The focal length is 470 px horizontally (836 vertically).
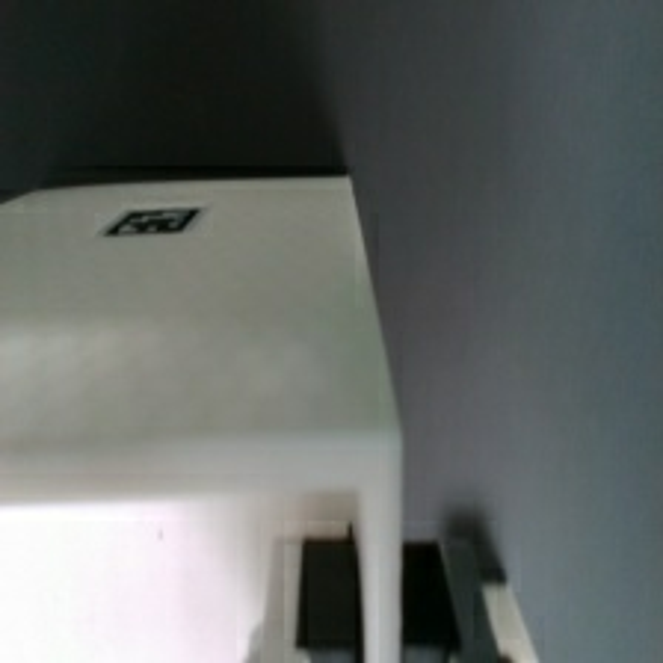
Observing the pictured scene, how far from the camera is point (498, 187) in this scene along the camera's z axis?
17.5cm

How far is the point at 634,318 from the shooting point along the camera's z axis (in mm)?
186

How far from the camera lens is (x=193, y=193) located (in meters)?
0.151

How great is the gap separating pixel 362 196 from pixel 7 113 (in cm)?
12.7

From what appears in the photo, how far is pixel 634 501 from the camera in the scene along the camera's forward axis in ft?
0.655

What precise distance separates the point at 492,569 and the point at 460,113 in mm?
110

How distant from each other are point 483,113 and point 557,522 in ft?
0.340

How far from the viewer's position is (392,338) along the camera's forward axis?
18.4 centimetres

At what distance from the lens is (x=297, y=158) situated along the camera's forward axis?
17.1 centimetres

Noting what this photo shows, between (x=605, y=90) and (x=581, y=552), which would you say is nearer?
(x=605, y=90)

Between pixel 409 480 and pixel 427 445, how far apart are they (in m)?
0.011

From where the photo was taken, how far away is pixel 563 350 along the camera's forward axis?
187mm

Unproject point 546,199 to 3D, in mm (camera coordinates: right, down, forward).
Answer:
(79, -27, 177)

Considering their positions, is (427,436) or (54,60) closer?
(54,60)

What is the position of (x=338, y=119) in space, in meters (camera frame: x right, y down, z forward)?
(0.001, -0.042, 0.169)

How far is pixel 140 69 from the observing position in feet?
0.538

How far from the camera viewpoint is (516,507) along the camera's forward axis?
0.199 meters

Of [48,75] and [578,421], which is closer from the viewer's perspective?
[48,75]

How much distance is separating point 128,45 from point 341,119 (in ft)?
0.247

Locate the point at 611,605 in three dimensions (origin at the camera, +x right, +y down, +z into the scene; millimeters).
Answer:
(122, 70, 208)

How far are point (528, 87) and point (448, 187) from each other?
34 mm
